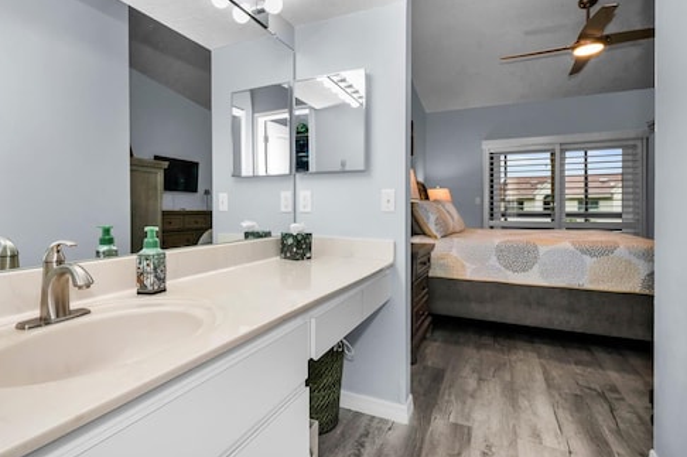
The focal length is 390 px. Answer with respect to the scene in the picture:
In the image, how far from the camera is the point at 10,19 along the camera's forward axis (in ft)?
2.58

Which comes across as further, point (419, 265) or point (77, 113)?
point (419, 265)

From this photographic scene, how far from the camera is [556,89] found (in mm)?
5718

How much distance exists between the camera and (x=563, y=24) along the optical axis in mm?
4302

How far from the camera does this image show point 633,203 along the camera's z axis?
5794 mm

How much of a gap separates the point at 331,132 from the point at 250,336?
52.4 inches

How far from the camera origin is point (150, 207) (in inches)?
45.0

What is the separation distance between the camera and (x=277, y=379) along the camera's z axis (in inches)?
34.0

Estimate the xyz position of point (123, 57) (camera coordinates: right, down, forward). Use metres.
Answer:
(-0.63, -0.49, 1.07)

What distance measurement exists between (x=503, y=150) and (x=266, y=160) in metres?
5.30

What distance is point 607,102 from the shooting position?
19.0 ft

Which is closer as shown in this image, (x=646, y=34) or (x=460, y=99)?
(x=646, y=34)

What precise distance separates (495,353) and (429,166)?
166 inches

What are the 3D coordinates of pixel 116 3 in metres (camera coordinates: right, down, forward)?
(-0.66, -0.65, 1.08)

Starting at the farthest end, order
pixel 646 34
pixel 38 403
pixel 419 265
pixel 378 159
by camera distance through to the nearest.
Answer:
1. pixel 646 34
2. pixel 419 265
3. pixel 378 159
4. pixel 38 403

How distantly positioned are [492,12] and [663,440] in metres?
3.95

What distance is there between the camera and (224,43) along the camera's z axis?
1576 mm

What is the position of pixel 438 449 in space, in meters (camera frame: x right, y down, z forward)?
(0.39, 0.93, 1.69)

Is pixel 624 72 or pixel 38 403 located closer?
pixel 38 403

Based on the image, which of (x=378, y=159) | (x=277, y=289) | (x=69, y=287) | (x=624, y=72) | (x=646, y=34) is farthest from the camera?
(x=624, y=72)

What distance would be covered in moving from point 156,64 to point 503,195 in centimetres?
594

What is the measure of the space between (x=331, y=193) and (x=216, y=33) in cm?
85

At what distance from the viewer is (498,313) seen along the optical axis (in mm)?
3115
